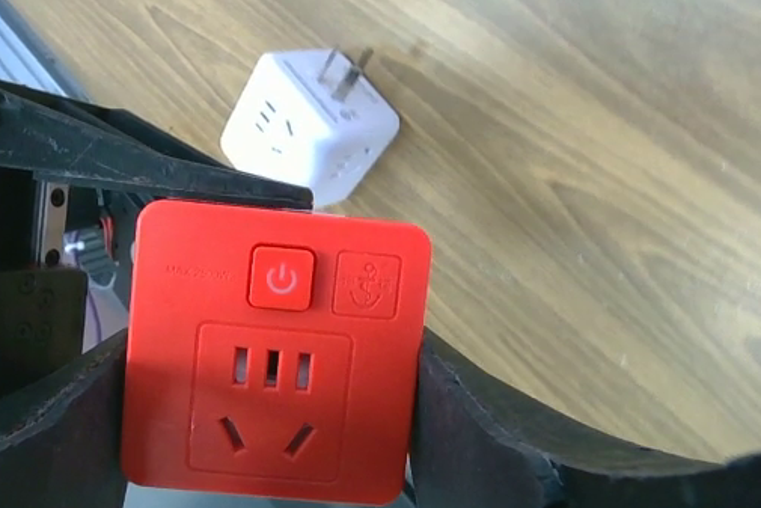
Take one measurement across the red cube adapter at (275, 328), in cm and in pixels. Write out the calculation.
Physical span ~ 5.8 cm
Edge pixels: (259, 494), (287, 211)
Span in the image = sqrt((287 - 259)**2 + (494 - 211)**2) = 284 px
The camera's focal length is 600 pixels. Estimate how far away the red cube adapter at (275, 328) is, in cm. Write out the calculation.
Depth = focal length * physical span / span in the image = 600 * 5.8 / 284 = 12.3 cm
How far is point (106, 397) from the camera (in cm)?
11.7
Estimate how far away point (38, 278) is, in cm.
18.2
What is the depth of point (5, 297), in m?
0.171
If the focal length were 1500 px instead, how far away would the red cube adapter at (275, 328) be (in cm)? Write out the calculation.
Depth = focal length * physical span / span in the image = 1500 * 5.8 / 284 = 30.6 cm
